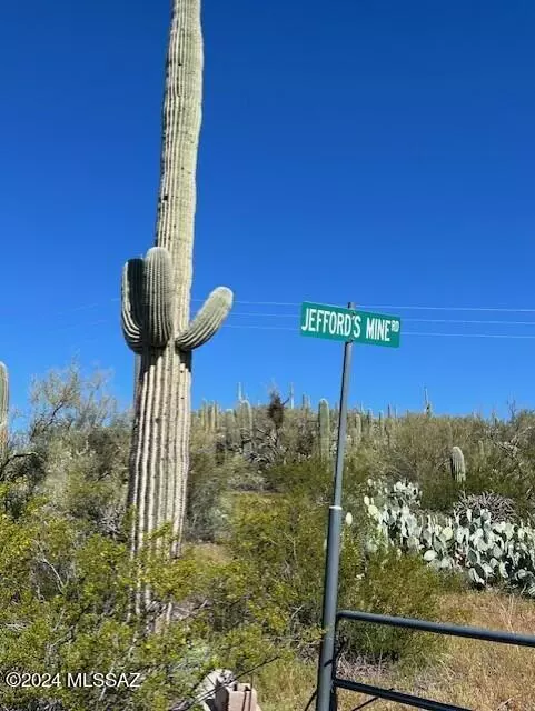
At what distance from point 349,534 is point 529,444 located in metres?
15.9

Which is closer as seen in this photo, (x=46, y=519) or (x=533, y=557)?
(x=46, y=519)

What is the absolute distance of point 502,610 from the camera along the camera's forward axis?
803 cm

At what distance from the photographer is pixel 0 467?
1234 centimetres

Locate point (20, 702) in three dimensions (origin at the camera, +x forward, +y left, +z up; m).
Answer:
(2.95, 0.94, -1.33)

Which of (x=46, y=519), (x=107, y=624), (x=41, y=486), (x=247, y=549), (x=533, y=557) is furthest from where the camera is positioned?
(x=41, y=486)

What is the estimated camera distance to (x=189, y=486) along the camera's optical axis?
1597 centimetres

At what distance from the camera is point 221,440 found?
25141 millimetres

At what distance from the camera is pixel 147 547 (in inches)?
137

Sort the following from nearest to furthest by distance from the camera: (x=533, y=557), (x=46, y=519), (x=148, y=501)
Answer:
(x=46, y=519)
(x=148, y=501)
(x=533, y=557)

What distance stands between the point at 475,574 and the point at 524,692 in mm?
4388

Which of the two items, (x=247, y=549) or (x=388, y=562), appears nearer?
(x=247, y=549)

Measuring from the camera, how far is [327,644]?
3.71m

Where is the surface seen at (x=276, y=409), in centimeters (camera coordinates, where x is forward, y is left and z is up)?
(2767, -32, -193)

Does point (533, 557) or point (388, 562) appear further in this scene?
point (533, 557)

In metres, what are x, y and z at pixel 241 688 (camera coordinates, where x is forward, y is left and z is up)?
(3.72, 0.12, -1.61)

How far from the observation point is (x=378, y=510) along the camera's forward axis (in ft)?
35.2

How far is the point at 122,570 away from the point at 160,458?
3.67 m

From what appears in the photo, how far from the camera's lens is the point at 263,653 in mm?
3467

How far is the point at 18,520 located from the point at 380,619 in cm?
173

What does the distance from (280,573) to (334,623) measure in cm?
279

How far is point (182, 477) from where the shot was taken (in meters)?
7.14

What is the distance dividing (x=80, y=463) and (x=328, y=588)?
487 inches
